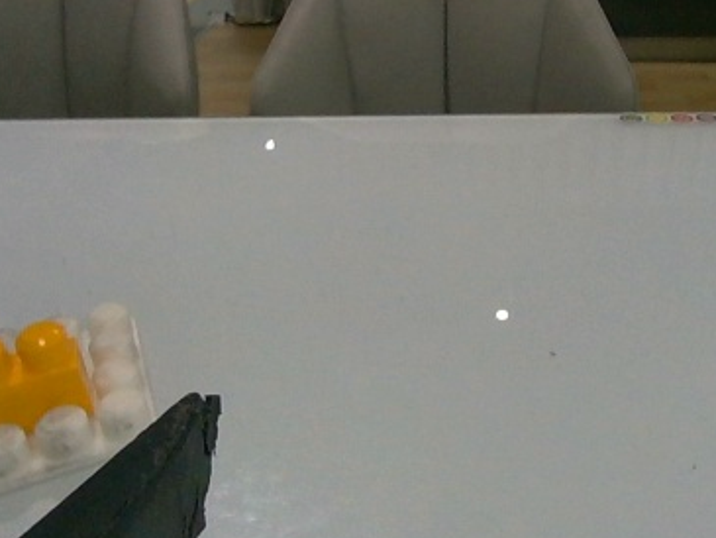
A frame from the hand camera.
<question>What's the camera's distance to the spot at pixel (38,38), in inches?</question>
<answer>42.8 inches</answer>
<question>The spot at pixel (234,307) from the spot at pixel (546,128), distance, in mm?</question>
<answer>430 millimeters</answer>
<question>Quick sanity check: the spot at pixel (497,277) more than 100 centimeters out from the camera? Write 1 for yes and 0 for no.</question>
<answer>0</answer>
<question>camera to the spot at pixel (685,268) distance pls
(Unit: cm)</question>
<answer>59.4 centimeters</answer>
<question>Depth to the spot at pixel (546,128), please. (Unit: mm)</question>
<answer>842 millimeters</answer>
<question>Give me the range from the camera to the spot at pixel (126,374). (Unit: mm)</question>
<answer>496 millimeters</answer>
